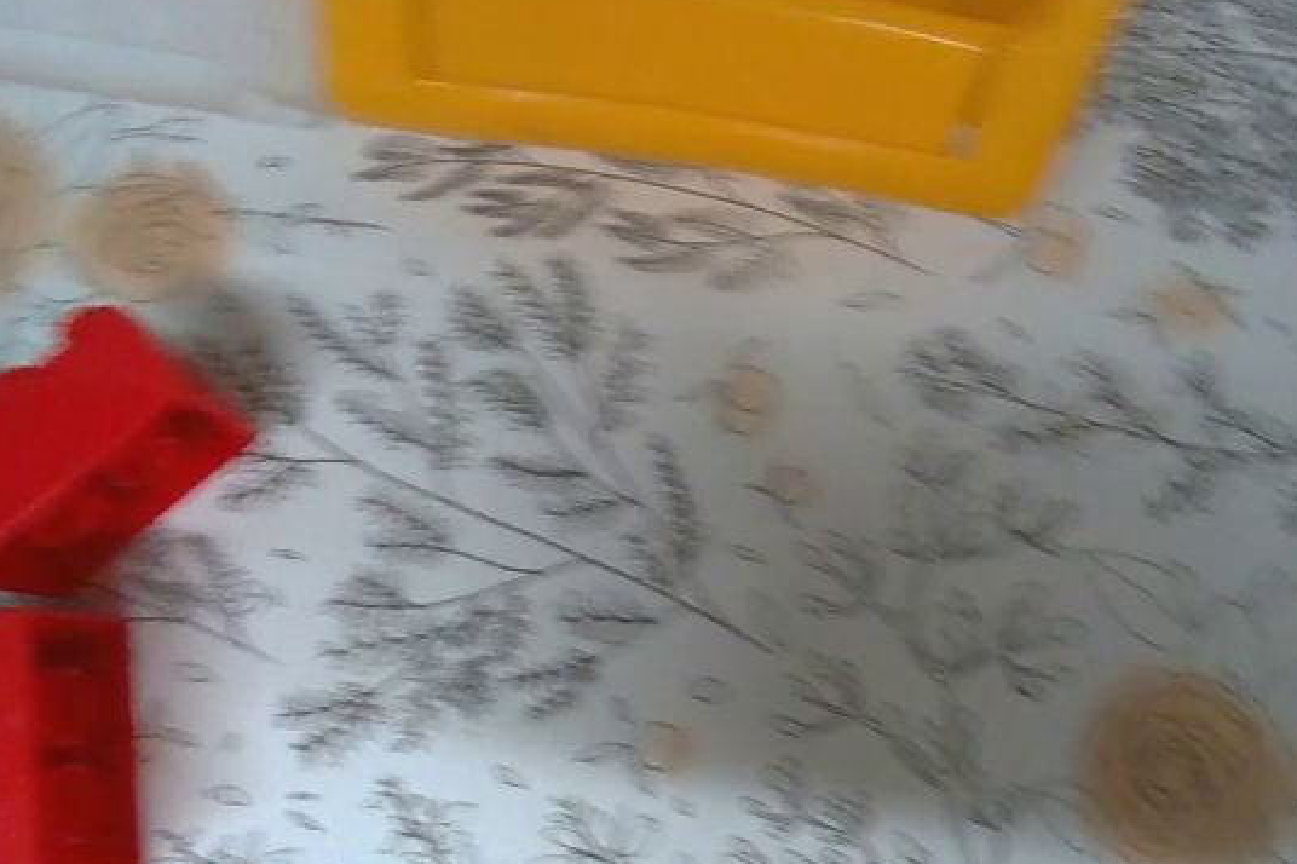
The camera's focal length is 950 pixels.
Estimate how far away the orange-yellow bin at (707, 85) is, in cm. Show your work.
True span ≈ 12.0 cm
Edges: (335, 101), (1080, 101)
Span in the image = 1080 − 335 = 745 px
Distance from the camera = focal length × true span ÷ span in the image = 950 × 12.0 ÷ 745 = 15.3 cm
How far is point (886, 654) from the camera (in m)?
0.177
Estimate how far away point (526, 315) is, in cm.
18.2
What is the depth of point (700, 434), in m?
0.181
